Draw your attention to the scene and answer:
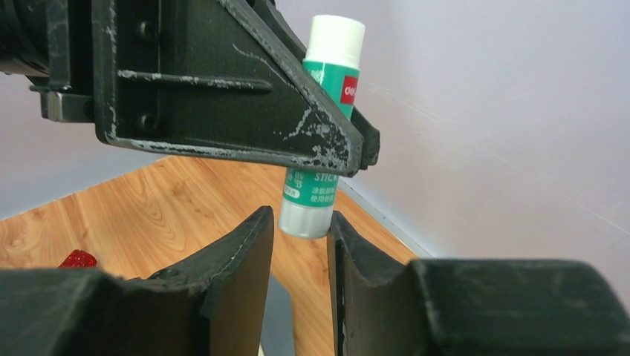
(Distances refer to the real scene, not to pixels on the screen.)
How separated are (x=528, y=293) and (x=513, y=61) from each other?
434 mm

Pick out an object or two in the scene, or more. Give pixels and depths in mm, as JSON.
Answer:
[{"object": "green glue stick", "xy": [306, 202], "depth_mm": 107}]

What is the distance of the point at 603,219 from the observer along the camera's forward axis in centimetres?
36.7

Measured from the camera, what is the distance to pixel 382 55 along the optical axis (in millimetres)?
515

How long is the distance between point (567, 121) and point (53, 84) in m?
0.453

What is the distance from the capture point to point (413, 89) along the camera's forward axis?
495mm

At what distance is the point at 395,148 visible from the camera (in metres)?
0.569

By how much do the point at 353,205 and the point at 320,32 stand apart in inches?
22.77

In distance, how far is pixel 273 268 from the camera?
0.541m

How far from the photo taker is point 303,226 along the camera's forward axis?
0.359ft

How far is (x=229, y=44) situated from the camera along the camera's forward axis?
0.323 feet

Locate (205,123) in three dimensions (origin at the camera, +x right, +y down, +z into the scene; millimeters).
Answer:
(-36, -18, 106)

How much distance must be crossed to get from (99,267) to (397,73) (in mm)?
574

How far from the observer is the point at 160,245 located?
55.1 centimetres

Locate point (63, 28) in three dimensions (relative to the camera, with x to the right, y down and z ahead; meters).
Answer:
(-0.077, -0.046, 0.098)

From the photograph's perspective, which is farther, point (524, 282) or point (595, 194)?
point (595, 194)

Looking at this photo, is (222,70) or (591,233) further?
(591,233)
